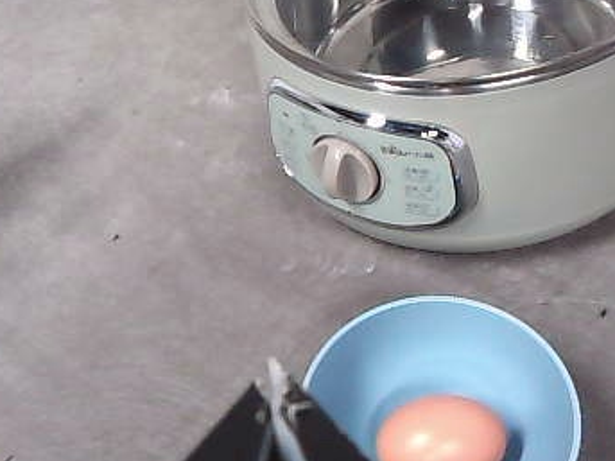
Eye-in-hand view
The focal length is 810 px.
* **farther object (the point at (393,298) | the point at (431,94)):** The point at (393,298).
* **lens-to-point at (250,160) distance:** 55 centimeters.
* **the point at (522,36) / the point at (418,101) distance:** 19 centimeters.
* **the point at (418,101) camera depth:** 37 centimeters.
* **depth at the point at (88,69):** 66 centimeters.
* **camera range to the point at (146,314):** 48 centimeters.
